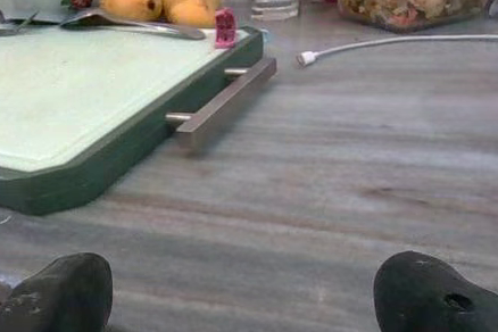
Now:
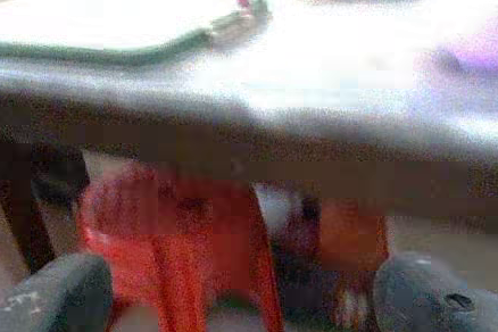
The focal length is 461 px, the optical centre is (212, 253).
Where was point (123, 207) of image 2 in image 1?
hidden
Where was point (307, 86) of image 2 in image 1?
hidden
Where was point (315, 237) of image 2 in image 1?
hidden
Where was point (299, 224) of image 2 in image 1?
hidden
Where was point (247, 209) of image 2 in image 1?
hidden
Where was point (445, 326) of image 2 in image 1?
on the gripper
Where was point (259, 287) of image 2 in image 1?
out of view
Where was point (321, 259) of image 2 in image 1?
out of view
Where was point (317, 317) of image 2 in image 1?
out of view
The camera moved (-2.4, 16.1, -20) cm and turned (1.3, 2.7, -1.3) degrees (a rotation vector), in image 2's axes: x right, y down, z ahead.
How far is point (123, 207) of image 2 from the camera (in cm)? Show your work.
In image 1: hidden, so can't triangulate
Depth by eye ≈ 69.5 cm
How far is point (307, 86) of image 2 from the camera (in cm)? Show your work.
In image 1: hidden, so can't triangulate
Depth by eye ≈ 36.1 cm
